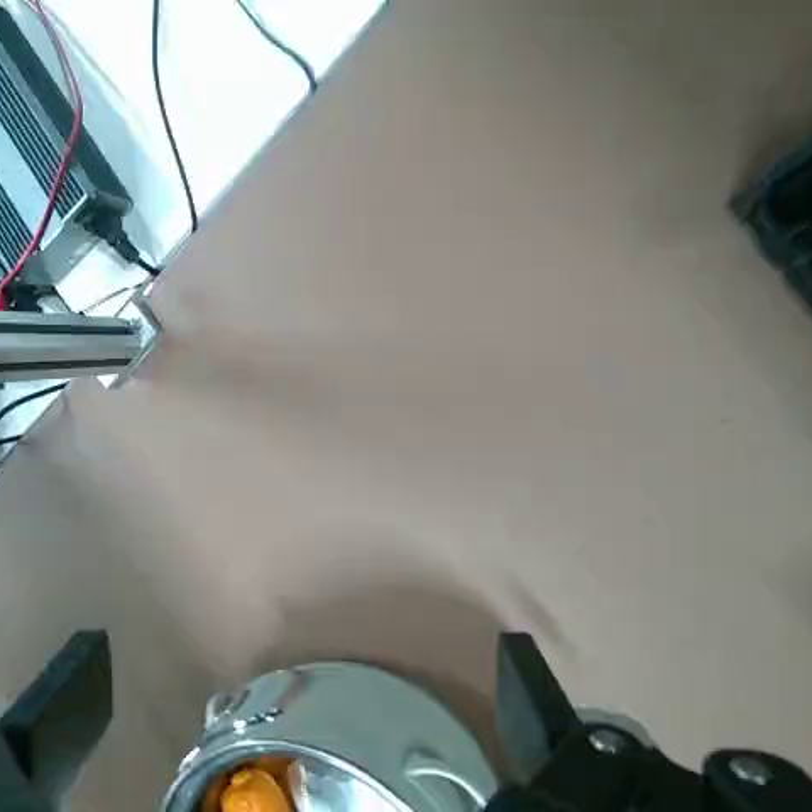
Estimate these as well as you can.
the steel pot at (354,723) offset from gripper (L/R) (mm; use signs: + is left): -15
wrist cam up-down from the gripper axis to the steel pot at (354,723) (mm; positive means down): +196
end effector to the steel pot at (354,723) axial (mm): 275
